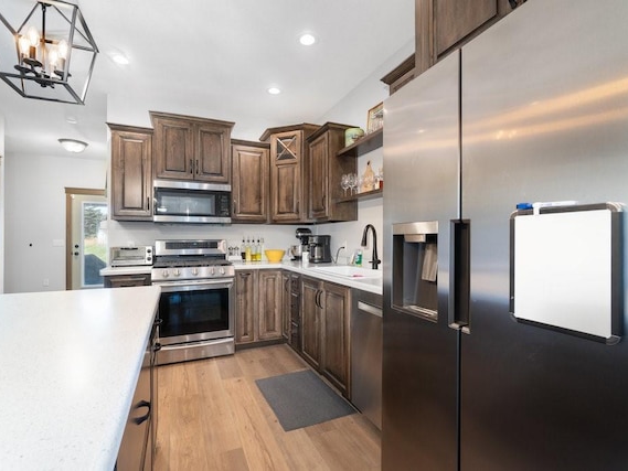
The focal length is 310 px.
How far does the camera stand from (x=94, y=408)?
0.52 meters

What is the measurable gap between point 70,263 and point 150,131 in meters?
4.18

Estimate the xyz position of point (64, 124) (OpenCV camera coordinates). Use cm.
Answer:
(-348, -155, 435)

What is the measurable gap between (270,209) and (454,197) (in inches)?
113

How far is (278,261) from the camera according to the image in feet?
12.8

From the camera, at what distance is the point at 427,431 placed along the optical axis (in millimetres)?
1146

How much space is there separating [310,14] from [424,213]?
1.77m

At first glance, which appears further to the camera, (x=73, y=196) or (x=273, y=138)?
(x=73, y=196)

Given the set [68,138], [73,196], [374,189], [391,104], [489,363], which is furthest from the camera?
[73,196]

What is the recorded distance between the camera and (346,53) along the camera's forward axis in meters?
2.59

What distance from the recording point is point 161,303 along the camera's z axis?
2.94 m

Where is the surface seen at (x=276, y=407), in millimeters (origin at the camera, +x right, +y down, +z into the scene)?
(-264, 1213, 2197)

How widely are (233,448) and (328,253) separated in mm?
2162

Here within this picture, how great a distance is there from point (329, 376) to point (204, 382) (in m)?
1.06

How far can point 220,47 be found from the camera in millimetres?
2505

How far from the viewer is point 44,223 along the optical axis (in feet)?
18.5

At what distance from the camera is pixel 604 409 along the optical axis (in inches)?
26.2

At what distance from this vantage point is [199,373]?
2785 millimetres

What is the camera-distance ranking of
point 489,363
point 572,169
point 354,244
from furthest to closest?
1. point 354,244
2. point 489,363
3. point 572,169

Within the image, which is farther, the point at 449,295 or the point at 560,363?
the point at 449,295

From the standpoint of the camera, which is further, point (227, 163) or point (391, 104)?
point (227, 163)

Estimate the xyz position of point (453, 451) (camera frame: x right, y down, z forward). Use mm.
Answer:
(460, 715, 1032)

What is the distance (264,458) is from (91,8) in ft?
9.76
